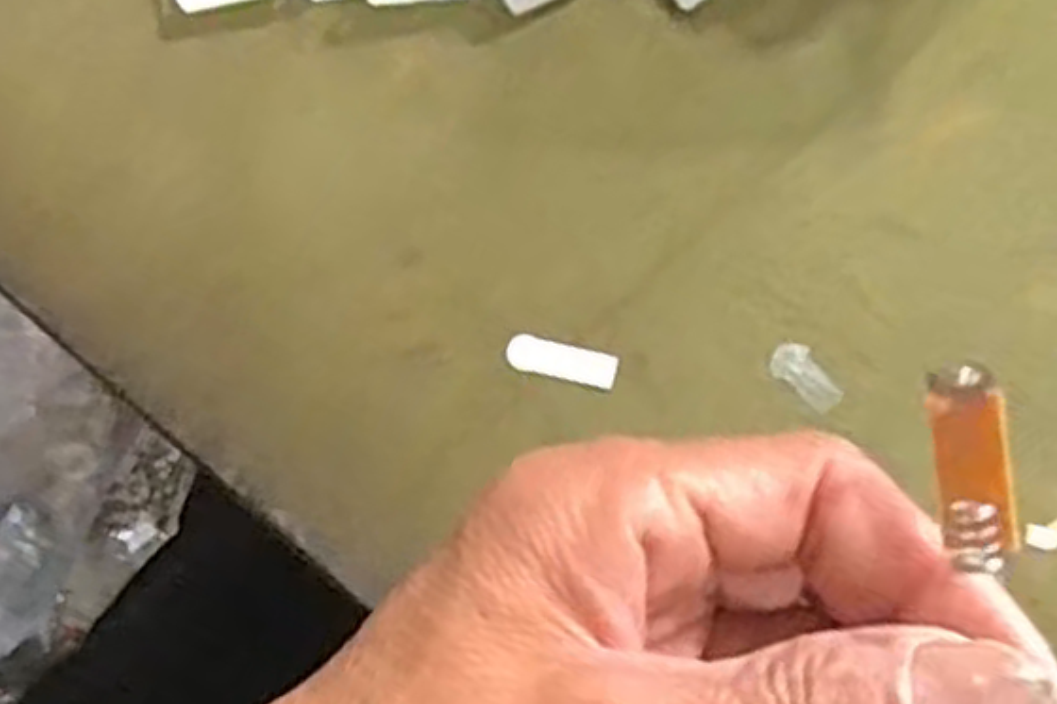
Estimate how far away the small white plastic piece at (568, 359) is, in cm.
26.8
